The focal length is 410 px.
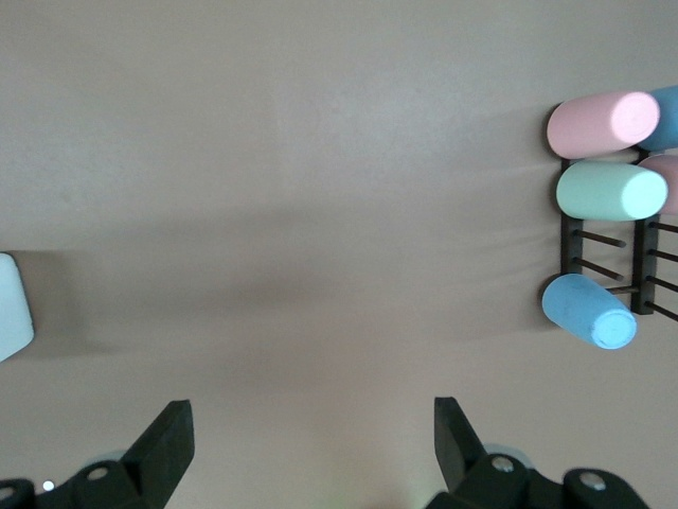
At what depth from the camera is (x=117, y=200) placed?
55.9cm

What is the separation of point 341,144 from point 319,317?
0.246m

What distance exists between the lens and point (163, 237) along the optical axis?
571mm

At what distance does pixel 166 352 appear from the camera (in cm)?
61.2

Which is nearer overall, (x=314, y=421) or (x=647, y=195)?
(x=647, y=195)

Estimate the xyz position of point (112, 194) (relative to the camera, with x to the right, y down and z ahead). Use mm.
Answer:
(-313, -84, 557)

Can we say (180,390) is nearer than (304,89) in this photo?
No

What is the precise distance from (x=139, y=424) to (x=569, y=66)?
31.68 inches

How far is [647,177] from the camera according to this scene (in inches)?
17.14

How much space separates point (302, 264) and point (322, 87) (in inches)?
9.36

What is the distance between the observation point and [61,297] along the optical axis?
59.1 cm

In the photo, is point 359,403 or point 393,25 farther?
point 359,403

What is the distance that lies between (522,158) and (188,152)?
1.472 feet

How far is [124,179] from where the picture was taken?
552 millimetres

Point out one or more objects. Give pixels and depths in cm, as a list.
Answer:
- bin (12, 308): 55.3 cm

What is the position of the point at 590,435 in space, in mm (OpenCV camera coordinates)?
(398, 287, 650)

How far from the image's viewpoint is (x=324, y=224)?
56.9 centimetres

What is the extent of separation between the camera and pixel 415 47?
20.31 inches
